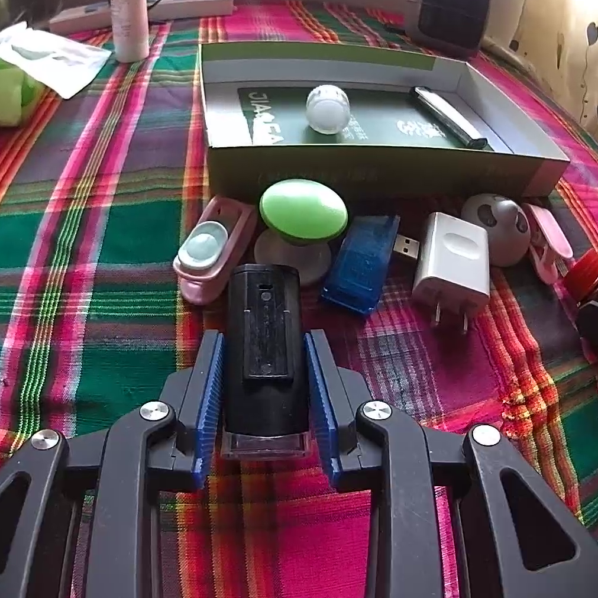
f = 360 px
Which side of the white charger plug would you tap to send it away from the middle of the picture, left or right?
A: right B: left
B: left
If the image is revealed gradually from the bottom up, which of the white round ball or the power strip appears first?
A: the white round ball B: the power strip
A: the white round ball
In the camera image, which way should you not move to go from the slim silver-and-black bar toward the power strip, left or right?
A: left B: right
B: right
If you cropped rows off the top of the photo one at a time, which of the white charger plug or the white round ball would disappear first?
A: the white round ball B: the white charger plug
A: the white round ball
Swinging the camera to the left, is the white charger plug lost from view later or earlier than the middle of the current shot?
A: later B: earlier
B: earlier
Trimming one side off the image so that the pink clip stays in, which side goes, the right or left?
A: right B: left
B: left
